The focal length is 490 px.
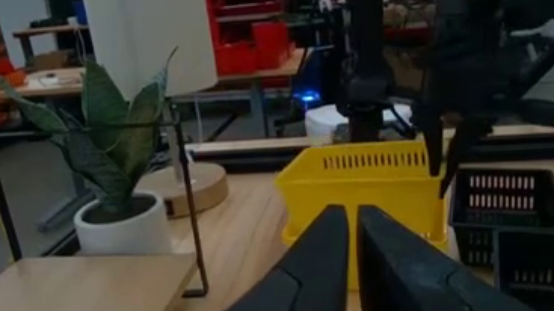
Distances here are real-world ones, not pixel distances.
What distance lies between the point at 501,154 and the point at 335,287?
0.781 m

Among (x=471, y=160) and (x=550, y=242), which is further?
(x=471, y=160)

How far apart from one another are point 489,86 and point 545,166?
446mm

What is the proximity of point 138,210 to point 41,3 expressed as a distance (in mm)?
5043

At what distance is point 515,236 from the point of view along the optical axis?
0.442 metres

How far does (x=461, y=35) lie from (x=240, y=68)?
2010 millimetres

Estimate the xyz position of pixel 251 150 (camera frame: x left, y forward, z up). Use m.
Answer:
(0.045, 0.894, 0.010)

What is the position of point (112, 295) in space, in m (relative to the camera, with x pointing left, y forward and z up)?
(0.146, 0.449, -0.124)

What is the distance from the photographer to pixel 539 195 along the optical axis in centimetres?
59.7

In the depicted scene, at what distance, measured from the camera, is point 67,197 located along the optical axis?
311.9cm

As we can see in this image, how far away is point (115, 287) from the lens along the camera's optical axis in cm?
46.2

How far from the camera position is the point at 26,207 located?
304.2 cm

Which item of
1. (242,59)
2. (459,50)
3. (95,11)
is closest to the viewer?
(459,50)

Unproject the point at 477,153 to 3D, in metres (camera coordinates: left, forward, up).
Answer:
(-0.327, 0.773, 0.004)

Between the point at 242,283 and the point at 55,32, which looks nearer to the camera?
the point at 242,283

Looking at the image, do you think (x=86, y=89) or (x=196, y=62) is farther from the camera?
(x=196, y=62)

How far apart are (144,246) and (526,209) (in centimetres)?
47.2

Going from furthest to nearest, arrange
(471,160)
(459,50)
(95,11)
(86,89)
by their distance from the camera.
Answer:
1. (471,160)
2. (95,11)
3. (86,89)
4. (459,50)

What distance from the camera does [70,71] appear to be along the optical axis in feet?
9.777

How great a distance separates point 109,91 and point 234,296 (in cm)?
24.4

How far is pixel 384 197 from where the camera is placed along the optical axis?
0.460 metres

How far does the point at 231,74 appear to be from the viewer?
228.7cm

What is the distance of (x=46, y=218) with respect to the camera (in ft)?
8.960
